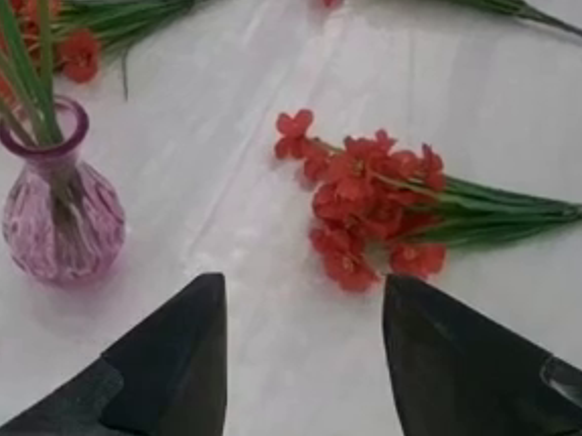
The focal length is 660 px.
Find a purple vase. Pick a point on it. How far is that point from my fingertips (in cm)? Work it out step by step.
Where the fingertips would meet: at (306, 307), depth ≈ 11.0 cm
Purple vase: at (65, 220), depth ≈ 31.1 cm
Ahead = object depth − fingertip depth = 31.1 − 11.0 = 20.1 cm
Right of the fingertips ≈ -9.5 cm
Down from the fingertips ≈ -0.6 cm
Total distance = √(ahead² + right² + down²) = √(20.1² + (-9.5)² + (-0.6)²) = 22.2 cm
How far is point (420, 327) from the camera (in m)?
0.088
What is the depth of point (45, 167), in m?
0.282
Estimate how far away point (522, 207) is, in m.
0.399
